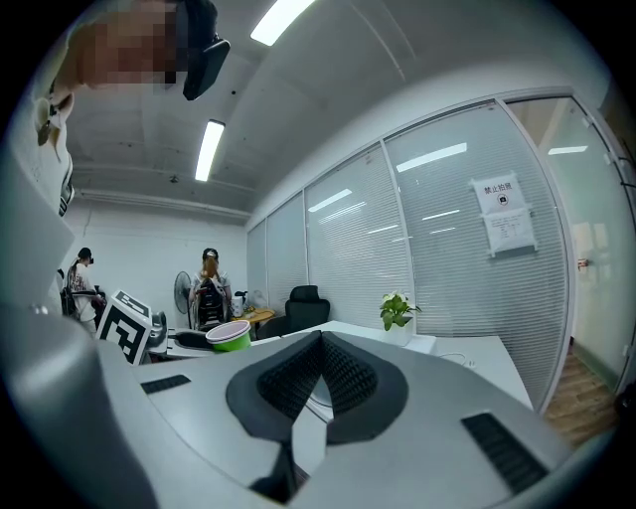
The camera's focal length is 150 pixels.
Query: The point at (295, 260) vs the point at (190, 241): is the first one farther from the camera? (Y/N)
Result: N.
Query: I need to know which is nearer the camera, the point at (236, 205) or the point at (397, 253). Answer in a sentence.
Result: It looks like the point at (397, 253) is nearer.
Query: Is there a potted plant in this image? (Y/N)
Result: Y.
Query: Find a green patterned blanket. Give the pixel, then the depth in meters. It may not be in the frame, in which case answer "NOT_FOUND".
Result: NOT_FOUND
